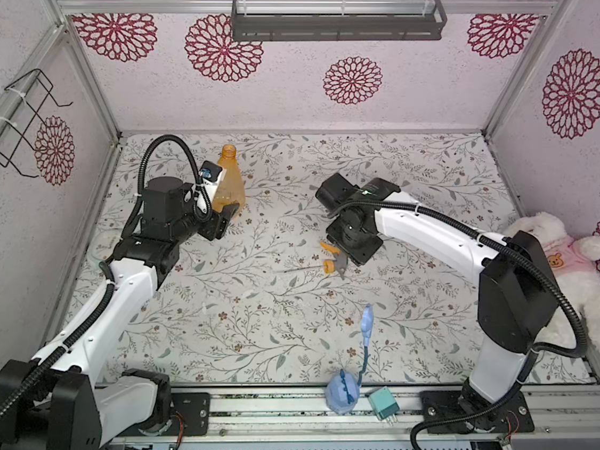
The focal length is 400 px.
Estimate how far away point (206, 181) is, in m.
0.710
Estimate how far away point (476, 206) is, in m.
1.071
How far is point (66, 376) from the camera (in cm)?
41.7
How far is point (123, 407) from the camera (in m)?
0.556
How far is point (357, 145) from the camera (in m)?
1.214
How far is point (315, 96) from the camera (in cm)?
119.1
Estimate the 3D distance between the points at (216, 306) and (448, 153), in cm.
79.8
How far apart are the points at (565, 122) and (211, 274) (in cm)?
93.3
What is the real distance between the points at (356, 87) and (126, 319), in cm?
88.9
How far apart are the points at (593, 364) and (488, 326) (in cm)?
58.1
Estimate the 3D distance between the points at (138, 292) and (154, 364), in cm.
36.3
